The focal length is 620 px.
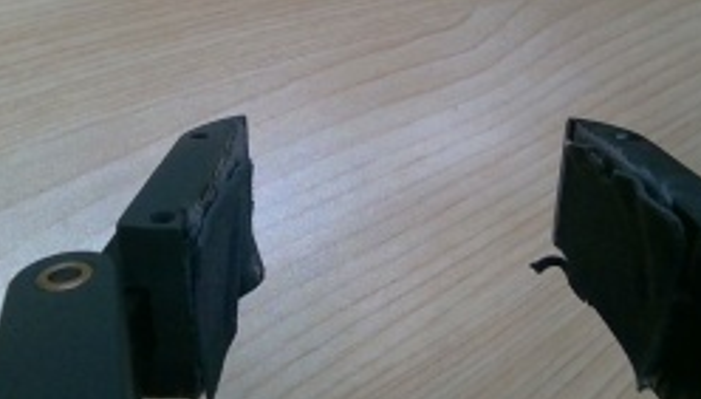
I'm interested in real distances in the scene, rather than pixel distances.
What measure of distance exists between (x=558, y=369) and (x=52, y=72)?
0.156 metres

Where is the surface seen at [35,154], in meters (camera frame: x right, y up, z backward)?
(-0.076, 0.011, -0.146)

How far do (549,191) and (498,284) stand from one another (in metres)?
0.039

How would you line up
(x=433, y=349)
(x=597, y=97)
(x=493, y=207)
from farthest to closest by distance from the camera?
(x=597, y=97) → (x=493, y=207) → (x=433, y=349)

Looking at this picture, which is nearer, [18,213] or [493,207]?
[18,213]

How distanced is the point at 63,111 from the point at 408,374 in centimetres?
10.9

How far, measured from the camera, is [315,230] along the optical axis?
0.163 metres

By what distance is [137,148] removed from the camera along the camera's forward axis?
155mm

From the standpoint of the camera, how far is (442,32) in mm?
205

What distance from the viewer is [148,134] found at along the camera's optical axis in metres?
0.157

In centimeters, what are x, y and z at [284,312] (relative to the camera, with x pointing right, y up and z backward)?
(-1.6, -2.7, -15.2)

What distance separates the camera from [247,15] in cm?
18.2

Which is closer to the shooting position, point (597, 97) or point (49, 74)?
point (49, 74)

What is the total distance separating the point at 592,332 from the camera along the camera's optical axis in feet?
0.585

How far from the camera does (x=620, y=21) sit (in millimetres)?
238

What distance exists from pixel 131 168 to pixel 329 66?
6.6 centimetres

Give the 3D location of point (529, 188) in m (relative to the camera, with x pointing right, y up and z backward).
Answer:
(0.056, 0.004, -0.191)

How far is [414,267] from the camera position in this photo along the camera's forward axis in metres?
0.168

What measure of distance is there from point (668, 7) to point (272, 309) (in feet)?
0.695

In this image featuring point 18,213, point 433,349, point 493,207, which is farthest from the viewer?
point 493,207

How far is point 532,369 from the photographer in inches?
6.61

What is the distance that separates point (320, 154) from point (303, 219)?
0.020m

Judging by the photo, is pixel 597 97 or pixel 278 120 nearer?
pixel 278 120
